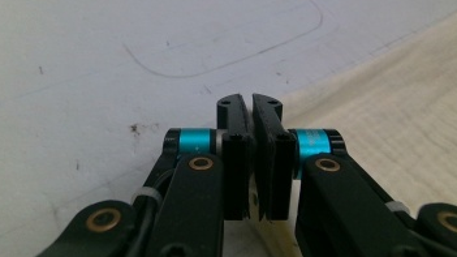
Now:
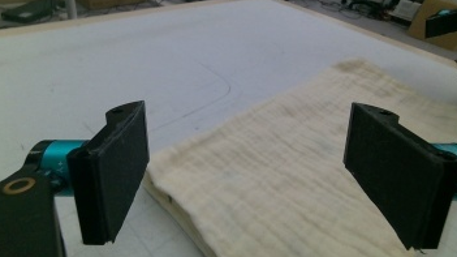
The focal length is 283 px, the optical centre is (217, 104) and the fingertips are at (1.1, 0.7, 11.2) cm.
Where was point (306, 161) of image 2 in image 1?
[451, 163]
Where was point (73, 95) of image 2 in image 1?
[112, 2]
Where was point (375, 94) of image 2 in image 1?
out of view
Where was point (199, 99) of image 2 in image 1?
[282, 30]
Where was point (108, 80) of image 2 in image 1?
out of view
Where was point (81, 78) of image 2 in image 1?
out of view
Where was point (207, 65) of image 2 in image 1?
out of view
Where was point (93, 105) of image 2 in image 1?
[137, 19]
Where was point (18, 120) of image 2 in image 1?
[38, 29]
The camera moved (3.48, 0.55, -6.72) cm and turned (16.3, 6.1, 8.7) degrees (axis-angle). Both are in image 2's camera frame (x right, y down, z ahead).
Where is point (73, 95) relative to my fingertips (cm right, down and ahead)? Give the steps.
Match in image 1: (112, 2)
Lens distortion: small
Without the rotation = (112, 2) rotated by (-16.3, -6.1, -8.7) degrees = (74, 103)
Disparity in y = 103 − 95 = 8 px, too small to triangulate
Depth ≈ 24.3 cm
Right of the camera = (x − centre x) × depth ÷ focal length = (73 − 217) × 24.3 ÷ 283 = -12.4 cm
Down from the camera = (y − centre y) × depth ÷ focal length = (95 − 104) × 24.3 ÷ 283 = -0.8 cm
From the fingertips = (right, down, depth) − fingertips = (-12.4, -0.8, 24.3) − (1.1, 0.7, 11.2) = (-13.5, -1.5, 13.1) cm
Between the fingers? no
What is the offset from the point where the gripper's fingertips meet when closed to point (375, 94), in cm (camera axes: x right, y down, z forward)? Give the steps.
Match in image 1: out of view, so can't triangulate
Depth ≈ 30.6 cm
Right of the camera = (x − centre x) × depth ÷ focal length = (375 − 217) × 30.6 ÷ 283 = 17.1 cm
Down from the camera = (y − centre y) × depth ÷ focal length = (94 − 104) × 30.6 ÷ 283 = -1.1 cm
From the fingertips = (right, down, depth) − fingertips = (17.1, -1.1, 30.6) − (1.1, 0.7, 11.2) = (16.0, -1.8, 19.4) cm
Between the fingers? no
